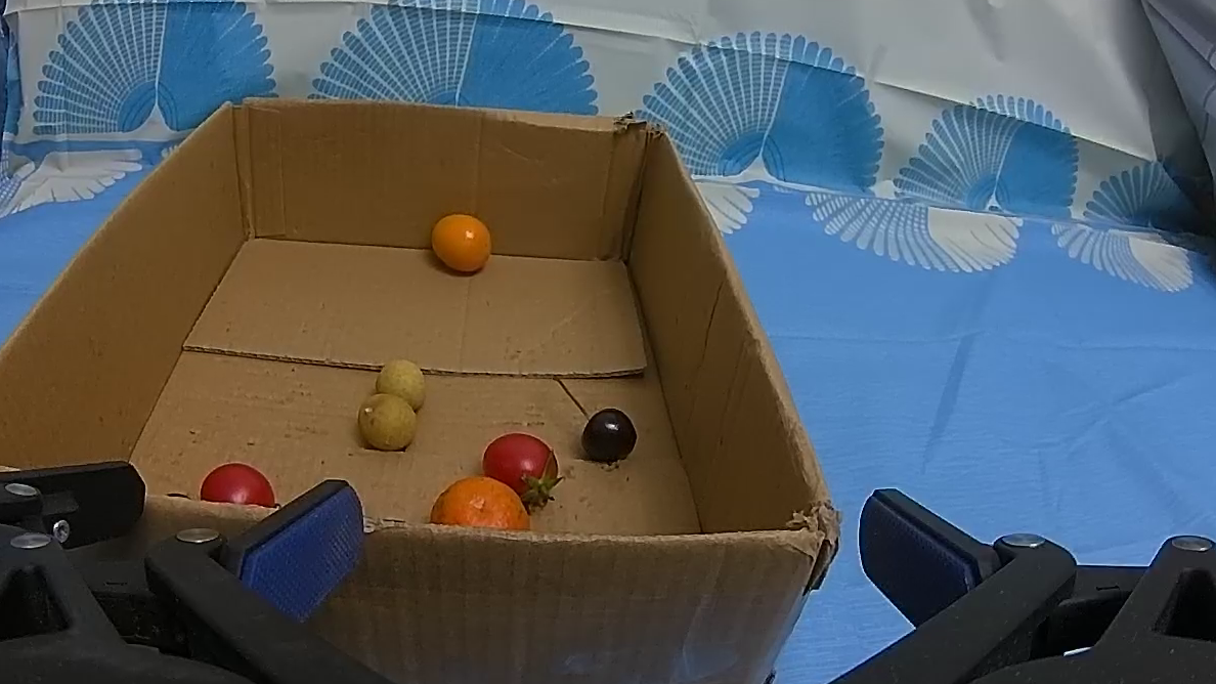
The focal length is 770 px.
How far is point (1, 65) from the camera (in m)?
0.56
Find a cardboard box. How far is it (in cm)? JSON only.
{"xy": [229, 319], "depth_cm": 41.5}
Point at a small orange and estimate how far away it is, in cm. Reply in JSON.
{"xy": [474, 500], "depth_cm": 28.1}
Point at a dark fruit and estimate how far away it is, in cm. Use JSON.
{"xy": [610, 435], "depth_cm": 35.2}
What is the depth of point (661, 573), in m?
0.20
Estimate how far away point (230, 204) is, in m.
0.46
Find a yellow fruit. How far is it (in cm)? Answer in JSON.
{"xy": [383, 421], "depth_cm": 34.4}
